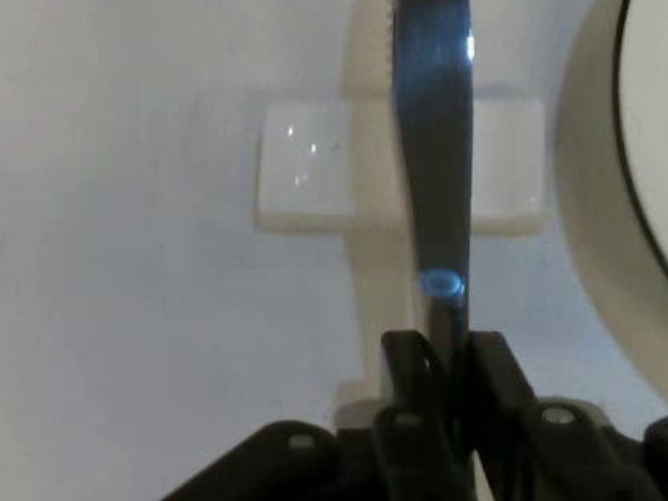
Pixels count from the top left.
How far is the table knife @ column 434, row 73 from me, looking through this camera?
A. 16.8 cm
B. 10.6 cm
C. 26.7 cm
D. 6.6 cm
A.
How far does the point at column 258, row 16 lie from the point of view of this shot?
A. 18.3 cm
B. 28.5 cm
B.
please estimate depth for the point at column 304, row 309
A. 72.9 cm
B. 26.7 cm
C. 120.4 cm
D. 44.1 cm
B.
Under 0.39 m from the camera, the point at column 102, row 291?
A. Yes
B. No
A.
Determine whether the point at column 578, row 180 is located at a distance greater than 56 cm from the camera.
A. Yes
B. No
B.
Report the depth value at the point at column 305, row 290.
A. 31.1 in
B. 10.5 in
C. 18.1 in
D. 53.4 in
B.
